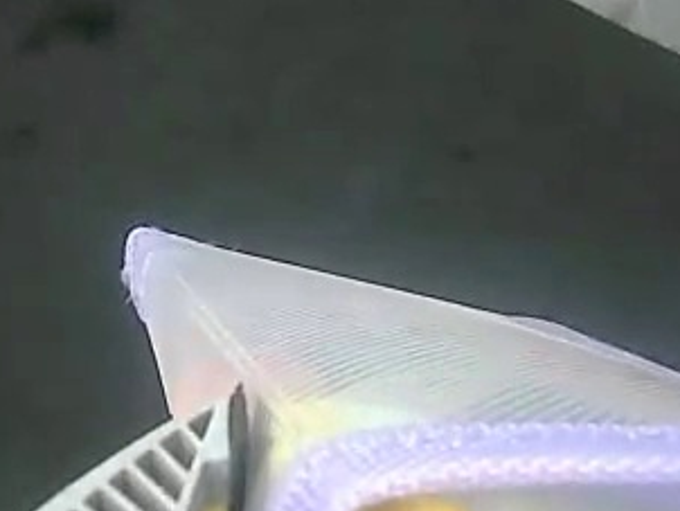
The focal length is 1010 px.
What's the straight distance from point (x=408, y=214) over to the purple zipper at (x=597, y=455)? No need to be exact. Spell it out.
twenty-nine centimetres
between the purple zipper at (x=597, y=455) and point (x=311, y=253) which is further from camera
point (x=311, y=253)
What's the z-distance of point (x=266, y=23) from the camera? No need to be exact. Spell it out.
forty-four centimetres
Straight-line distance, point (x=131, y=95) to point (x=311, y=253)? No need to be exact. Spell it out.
eleven centimetres
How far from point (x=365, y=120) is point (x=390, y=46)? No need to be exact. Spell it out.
four centimetres
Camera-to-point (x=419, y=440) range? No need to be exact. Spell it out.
eleven centimetres
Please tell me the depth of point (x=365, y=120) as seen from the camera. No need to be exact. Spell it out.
forty-two centimetres
